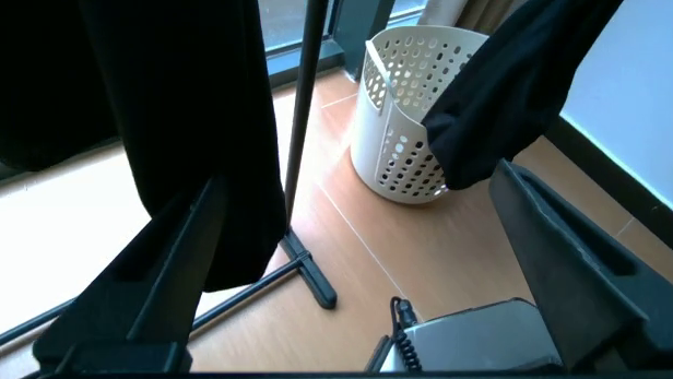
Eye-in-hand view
Point column 553, row 178 — depth, in mm? ~1107 millimetres
Say whether point column 439, row 114 is located less than 1000 millimetres from the camera that shot this. yes
Guess how far point column 21, row 223 is from the lens. I need it in mm. ~808 millimetres
How far is point column 441, row 314 from me, looking through this camera, in mm? ~777 millimetres
